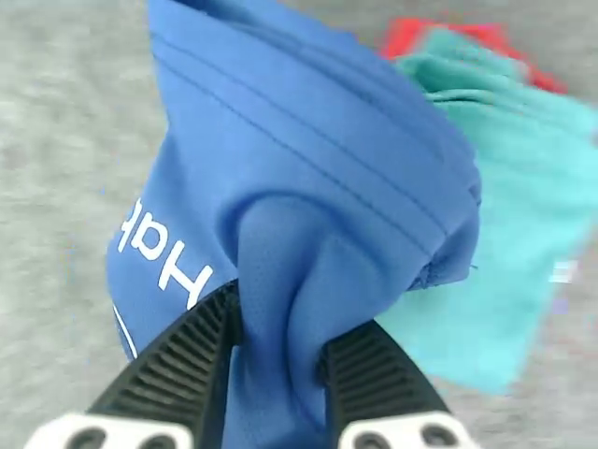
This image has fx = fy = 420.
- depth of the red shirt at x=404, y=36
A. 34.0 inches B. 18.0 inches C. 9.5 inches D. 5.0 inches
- C. 9.5 inches
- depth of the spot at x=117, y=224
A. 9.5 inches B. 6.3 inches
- A. 9.5 inches
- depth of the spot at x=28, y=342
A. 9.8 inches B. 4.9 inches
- A. 9.8 inches
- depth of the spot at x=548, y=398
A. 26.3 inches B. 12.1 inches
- B. 12.1 inches
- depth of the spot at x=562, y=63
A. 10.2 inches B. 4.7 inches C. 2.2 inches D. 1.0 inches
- A. 10.2 inches
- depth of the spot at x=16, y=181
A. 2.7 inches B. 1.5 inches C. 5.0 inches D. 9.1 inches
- D. 9.1 inches
